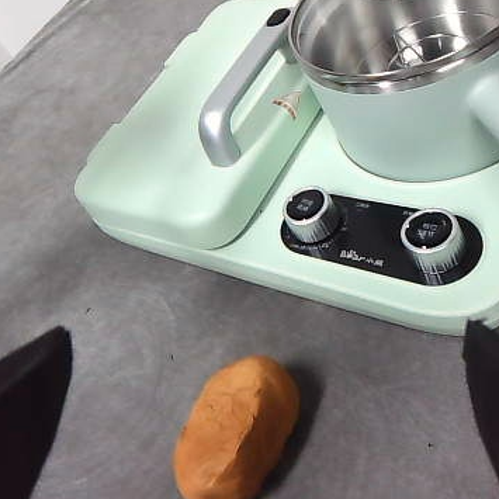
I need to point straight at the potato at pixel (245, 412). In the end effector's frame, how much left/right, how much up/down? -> 1.3 cm to the left, 18.0 cm down
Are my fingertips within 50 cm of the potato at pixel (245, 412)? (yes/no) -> Yes
